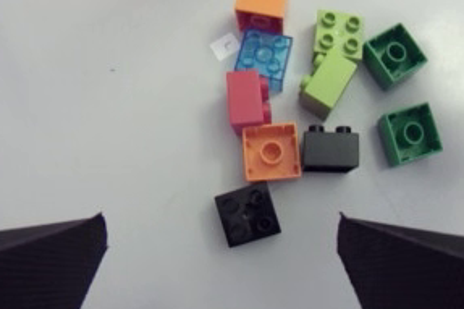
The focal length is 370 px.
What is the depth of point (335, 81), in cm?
20.1
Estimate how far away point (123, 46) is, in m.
0.263
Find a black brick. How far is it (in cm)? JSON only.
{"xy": [248, 211], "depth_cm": 20.4}
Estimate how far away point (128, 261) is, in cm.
22.8
